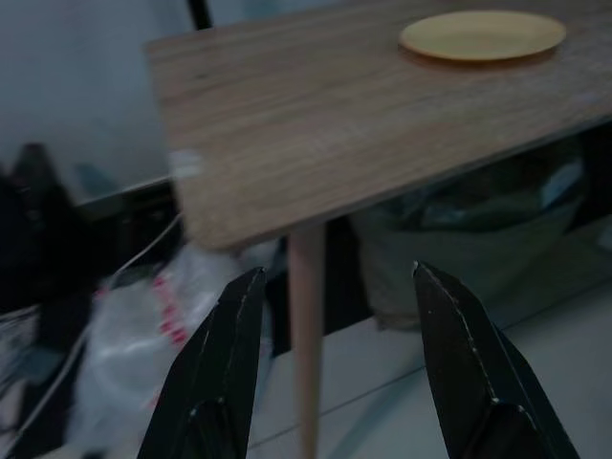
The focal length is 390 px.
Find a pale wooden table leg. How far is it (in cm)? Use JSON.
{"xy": [308, 326], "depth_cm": 44.4}
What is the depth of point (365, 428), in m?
0.798
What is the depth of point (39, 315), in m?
1.030
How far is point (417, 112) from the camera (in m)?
0.395
